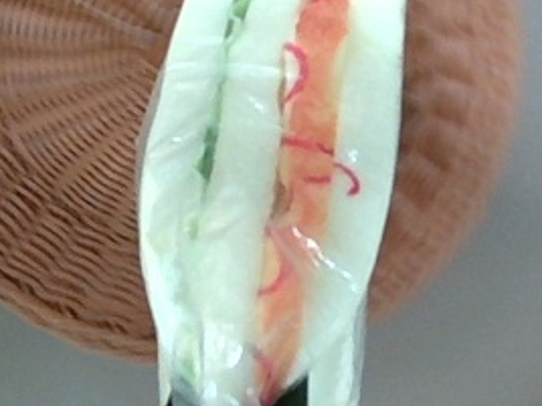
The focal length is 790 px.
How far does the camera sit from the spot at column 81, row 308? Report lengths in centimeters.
39.2 cm
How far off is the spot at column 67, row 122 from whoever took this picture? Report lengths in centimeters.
39.4 cm
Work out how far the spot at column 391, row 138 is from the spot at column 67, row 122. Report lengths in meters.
0.275 m
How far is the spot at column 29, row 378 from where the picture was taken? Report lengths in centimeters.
46.4 cm
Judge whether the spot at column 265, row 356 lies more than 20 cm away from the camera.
no
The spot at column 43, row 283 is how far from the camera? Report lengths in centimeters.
39.2 cm
